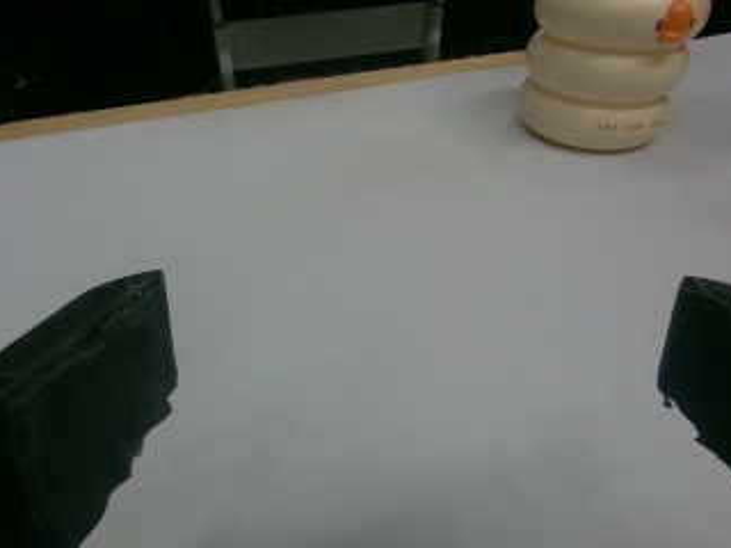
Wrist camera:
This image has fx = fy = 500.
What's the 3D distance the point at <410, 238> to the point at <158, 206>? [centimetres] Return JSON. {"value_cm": 14.7}
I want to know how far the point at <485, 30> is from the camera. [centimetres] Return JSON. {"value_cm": 197.9}
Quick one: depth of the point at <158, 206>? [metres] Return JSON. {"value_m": 0.288}
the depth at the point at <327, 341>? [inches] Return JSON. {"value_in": 8.1}
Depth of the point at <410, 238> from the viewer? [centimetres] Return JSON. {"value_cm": 26.1}
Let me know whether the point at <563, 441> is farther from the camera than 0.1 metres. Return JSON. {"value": true}
